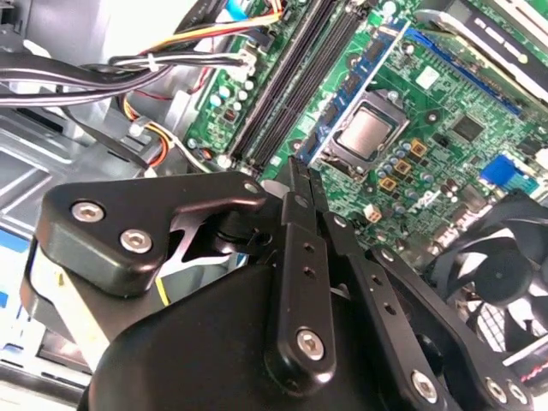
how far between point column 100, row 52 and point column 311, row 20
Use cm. roughly 16.4 cm
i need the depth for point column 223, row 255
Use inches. roughly 4.4 in
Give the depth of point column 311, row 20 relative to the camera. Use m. roughly 0.223 m
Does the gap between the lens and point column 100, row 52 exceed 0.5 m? nope
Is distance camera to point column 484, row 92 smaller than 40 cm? yep
